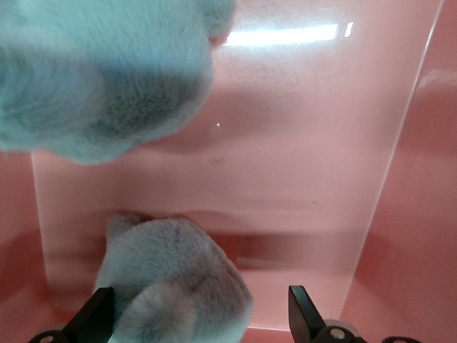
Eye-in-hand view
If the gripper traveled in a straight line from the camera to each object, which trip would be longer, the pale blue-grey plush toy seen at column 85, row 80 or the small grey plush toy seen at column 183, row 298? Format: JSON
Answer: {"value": "the small grey plush toy"}
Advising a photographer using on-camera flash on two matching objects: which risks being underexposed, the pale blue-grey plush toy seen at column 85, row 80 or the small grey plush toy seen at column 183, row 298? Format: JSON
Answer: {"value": "the small grey plush toy"}
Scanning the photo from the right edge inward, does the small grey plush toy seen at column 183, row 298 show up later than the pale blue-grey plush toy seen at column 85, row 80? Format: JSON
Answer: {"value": "no"}
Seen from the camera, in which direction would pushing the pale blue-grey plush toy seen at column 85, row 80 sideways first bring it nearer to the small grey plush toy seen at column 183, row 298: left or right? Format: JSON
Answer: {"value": "right"}
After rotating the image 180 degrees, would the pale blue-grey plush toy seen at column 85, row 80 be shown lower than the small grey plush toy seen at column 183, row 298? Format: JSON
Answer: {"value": "yes"}
